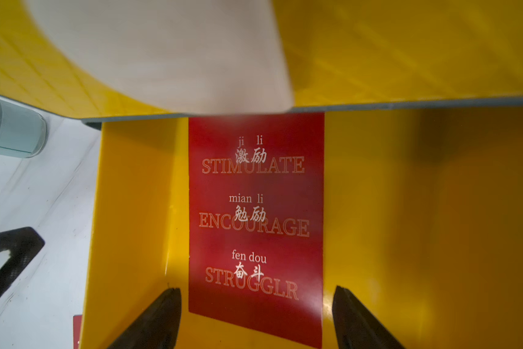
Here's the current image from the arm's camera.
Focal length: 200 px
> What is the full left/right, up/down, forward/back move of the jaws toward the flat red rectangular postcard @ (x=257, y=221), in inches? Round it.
left: 0, then up: 0, then forward: 2
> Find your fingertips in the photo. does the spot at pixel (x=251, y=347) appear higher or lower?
lower
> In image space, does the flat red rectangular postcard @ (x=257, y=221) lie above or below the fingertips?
above
